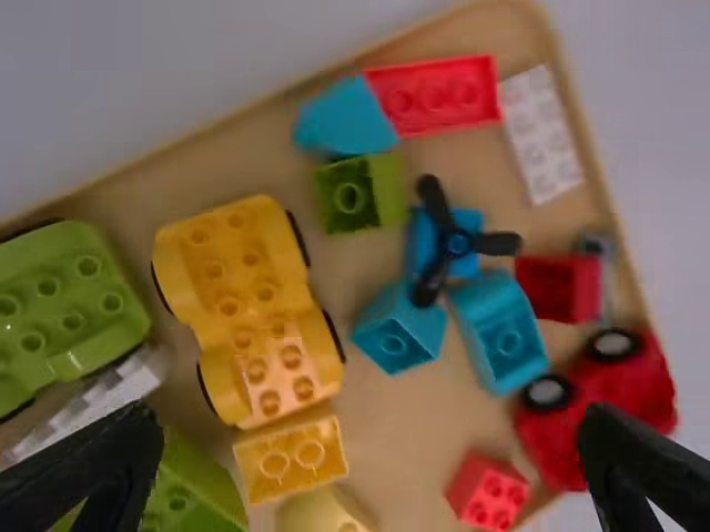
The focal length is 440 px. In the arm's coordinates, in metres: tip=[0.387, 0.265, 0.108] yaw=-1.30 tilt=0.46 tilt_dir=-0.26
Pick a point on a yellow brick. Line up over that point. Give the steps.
Yellow brick: pixel (291, 463)
Where the gripper would land: (313, 336)
Offset right in the picture ≈ -0.011 m
Offset up in the picture ≈ -0.061 m
Picture right, in the arm's axes = (cos(yaw), sin(yaw)) = (cos(-1.30), sin(-1.30)) = (0.267, -0.964)
Picture up, in the arm's axes = (-sin(yaw), cos(yaw)) = (0.964, 0.267)
Move = offset right × picture right + offset up × picture up = -0.011 × (0.267, -0.964) + (-0.061) × (0.964, 0.267) = (-0.062, -0.006) m
Target = tip + move = (0.387, 0.265) + (-0.062, -0.006) = (0.325, 0.259) m
Length of the move = √((-0.062)² + (-0.006)²) = 0.062 m
Lined up before moving (within 0.02 m)? 0.062 ≥ 0.02, so no
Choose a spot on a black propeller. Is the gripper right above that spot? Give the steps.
Black propeller: pixel (443, 247)
Where the gripper would land: (313, 336)
Offset right in the picture ≈ 0.060 m
Offset up in the picture ≈ 0.037 m
Picture right, in the arm's axes = (cos(yaw), sin(yaw)) = (cos(-1.30), sin(-1.30)) = (0.267, -0.964)
Picture up, in the arm's axes = (-sin(yaw), cos(yaw)) = (0.964, 0.267)
Move = offset right × picture right + offset up × picture up = 0.060 × (0.267, -0.964) + 0.037 × (0.964, 0.267) = (0.052, -0.048) m
Target = tip + move = (0.387, 0.265) + (0.052, -0.048) = (0.439, 0.217) m
Length of the move = √(0.052² + (-0.048)²) = 0.071 m
Lined up (within 0.02 m)? 0.071 ≥ 0.02, so no
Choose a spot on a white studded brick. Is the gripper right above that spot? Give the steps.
White studded brick: pixel (543, 133)
Where the gripper would land: (313, 336)
Offset right in the picture ≈ 0.122 m
Offset up in the picture ≈ 0.096 m
Picture right, in the arm's axes = (cos(yaw), sin(yaw)) = (cos(-1.30), sin(-1.30)) = (0.267, -0.964)
Picture up, in the arm's axes = (-sin(yaw), cos(yaw)) = (0.964, 0.267)
Move = offset right × picture right + offset up × picture up = 0.122 × (0.267, -0.964) + 0.096 × (0.964, 0.267) = (0.125, -0.092) m
Target = tip + move = (0.387, 0.265) + (0.125, -0.092) = (0.512, 0.173) m
Length of the move = √(0.125² + (-0.092)²) = 0.155 m
Lined up (within 0.02 m)? 0.155 ≥ 0.02, so no
